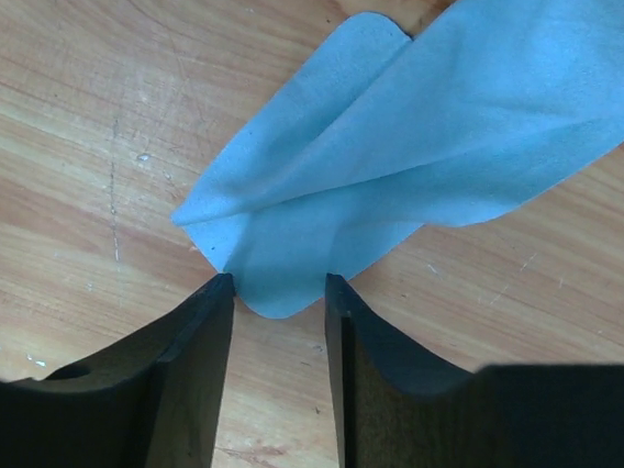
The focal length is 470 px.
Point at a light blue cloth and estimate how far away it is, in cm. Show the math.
Position in the image: (419, 133)
Opposite edges: (410, 39), (495, 218)
Apparent size = √((495 − 410)² + (218 − 39)²) = 198 px
Actual size ≈ 5.4 cm
Distance = focal length × actual size ÷ apparent size = 470 × 5.4 ÷ 198 = 12.8 cm
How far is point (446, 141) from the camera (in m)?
0.128
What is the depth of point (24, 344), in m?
0.162
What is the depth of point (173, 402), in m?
0.081
